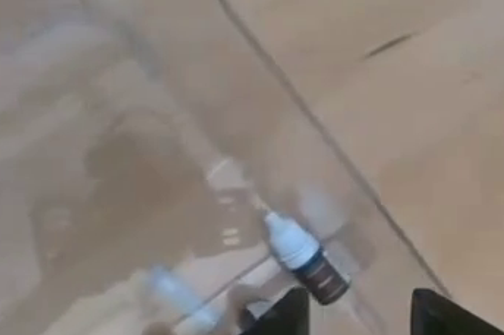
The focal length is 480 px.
From fingertips to the bottle at (x=298, y=249), what's the distance, in centimetres? 9.8 centimetres.
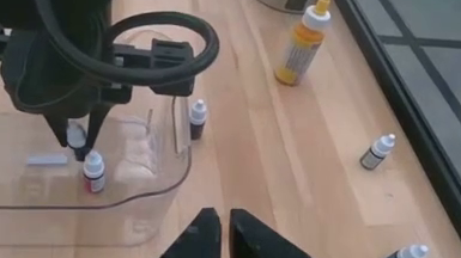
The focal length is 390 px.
From fingertips to the yellow bottle at (x=308, y=35), what's the distance, in centimetres? 38.3 centimetres.
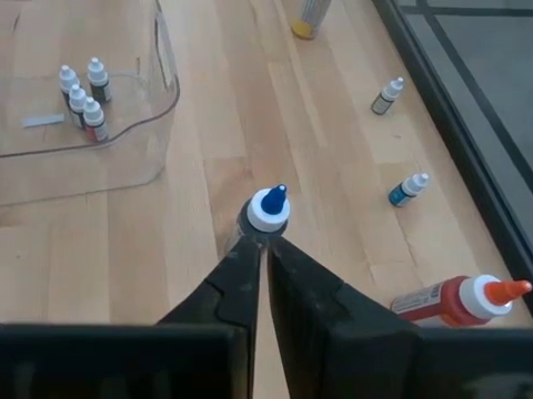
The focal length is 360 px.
From fingertips to the blue-capped bottle at (x=263, y=216), what's the distance, in centimetres? 12.8 centimetres.
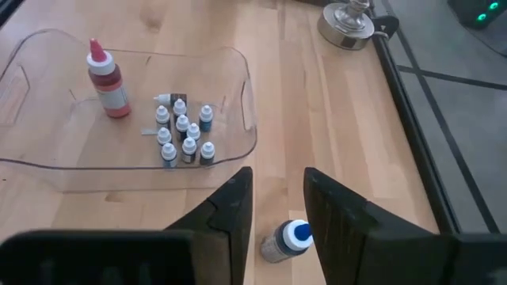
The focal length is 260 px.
From fingertips to the blue-capped bottle at (x=283, y=245), what's the distance, in centimetres? 16.4 centimetres.
